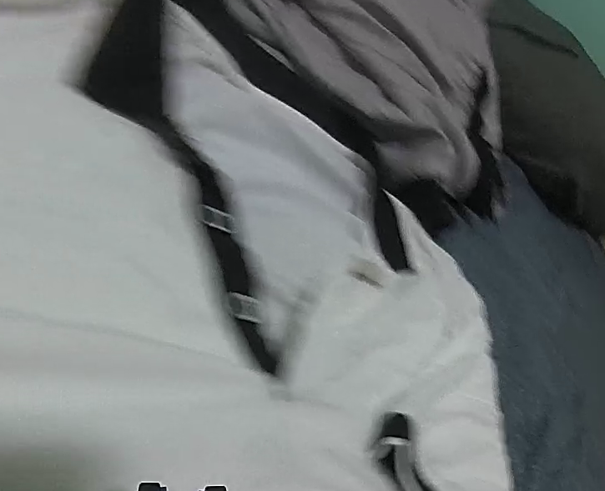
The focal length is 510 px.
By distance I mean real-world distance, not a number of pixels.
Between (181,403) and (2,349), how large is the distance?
0.057 meters

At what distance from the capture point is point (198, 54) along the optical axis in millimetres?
249

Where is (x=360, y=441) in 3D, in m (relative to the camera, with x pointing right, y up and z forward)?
(0.026, -0.079, 0.201)

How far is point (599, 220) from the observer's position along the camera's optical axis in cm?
94.6

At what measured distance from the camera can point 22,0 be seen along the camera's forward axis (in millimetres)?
189

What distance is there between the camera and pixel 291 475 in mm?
165

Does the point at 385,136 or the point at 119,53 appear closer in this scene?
the point at 119,53

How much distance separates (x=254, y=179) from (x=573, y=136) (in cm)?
77.9

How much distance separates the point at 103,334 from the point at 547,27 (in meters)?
0.902

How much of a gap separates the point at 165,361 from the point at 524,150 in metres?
0.817

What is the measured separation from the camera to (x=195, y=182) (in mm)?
215

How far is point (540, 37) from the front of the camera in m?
0.747

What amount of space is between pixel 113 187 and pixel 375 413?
0.472ft

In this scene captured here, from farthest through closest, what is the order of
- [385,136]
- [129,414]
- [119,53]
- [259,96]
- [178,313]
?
1. [385,136]
2. [259,96]
3. [119,53]
4. [178,313]
5. [129,414]

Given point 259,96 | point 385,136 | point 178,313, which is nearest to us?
point 178,313

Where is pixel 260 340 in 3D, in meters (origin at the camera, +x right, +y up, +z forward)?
(-0.016, -0.036, 0.191)

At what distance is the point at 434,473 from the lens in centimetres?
22.9

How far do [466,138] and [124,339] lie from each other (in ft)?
1.275

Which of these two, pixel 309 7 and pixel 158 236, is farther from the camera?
pixel 309 7

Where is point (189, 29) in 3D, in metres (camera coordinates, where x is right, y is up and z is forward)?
(-0.051, 0.114, 0.247)

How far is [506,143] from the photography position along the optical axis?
2.669 ft

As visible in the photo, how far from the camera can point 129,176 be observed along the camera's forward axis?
187mm

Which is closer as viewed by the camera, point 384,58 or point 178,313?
point 178,313
